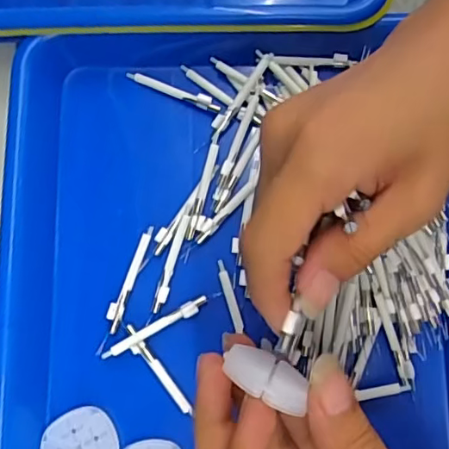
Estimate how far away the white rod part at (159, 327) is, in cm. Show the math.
Edge pixels: (101, 356), (207, 300)
Actual size ≈ 6.3 cm
Size in pixels = √((207 − 101)² + (356 − 300)²) = 120 px
Focal length ≈ 550 px
Distance from the camera = focal length × actual size / size in pixels = 550 × 6.3 / 120 = 28.9 cm
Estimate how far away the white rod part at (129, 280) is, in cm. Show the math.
Edge pixels: (150, 226), (109, 333)
Actual size ≈ 6.1 cm
Size in pixels = √((150 − 109)² + (333 − 226)²) = 115 px
Distance from the camera = focal length × actual size / size in pixels = 550 × 6.1 / 115 = 29.2 cm
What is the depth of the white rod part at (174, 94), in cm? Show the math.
Edge pixels: (127, 73), (221, 108)
Actual size ≈ 5.8 cm
Size in pixels = √((221 − 127)² + (108 − 73)²) = 100 px
Distance from the camera = focal length × actual size / size in pixels = 550 × 5.8 / 100 = 31.9 cm
